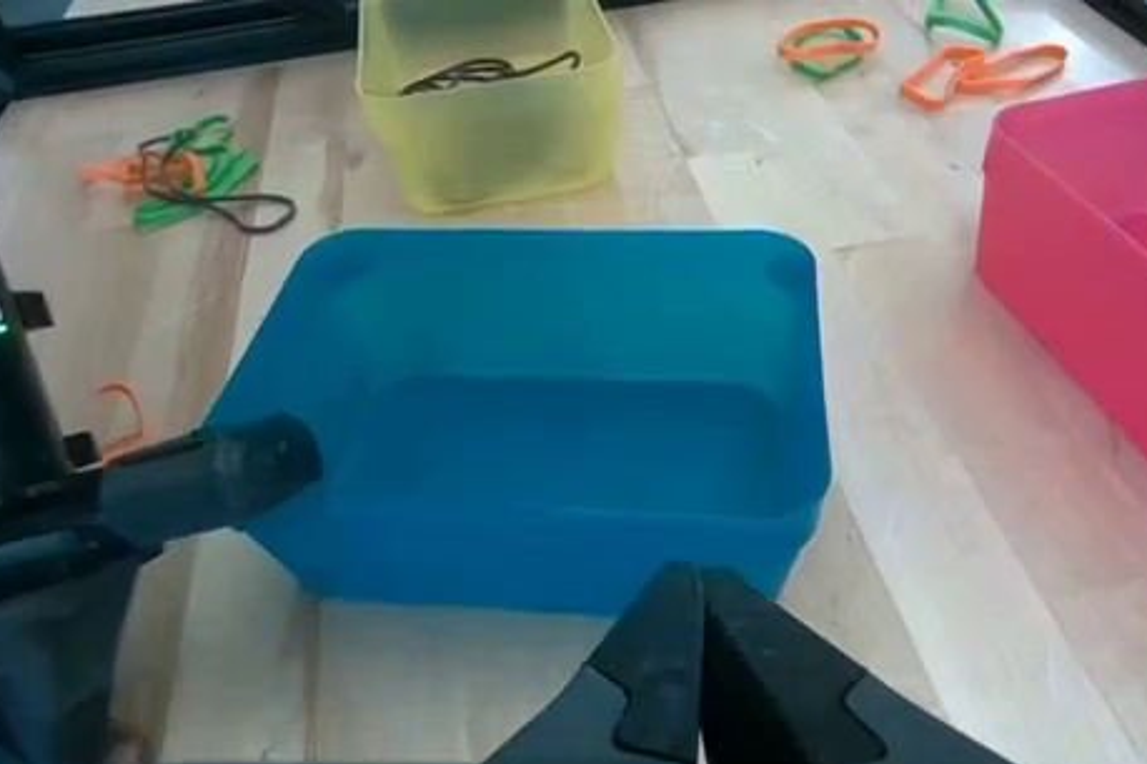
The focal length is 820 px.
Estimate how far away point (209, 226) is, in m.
0.43
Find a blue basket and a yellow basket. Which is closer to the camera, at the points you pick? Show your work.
Blue basket: pixel (554, 384), depth ≈ 33.8 cm
Yellow basket: pixel (492, 141), depth ≈ 40.1 cm
Depths: 33.8 < 40.1
Answer: blue basket
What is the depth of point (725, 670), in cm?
8.4
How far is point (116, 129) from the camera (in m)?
0.51
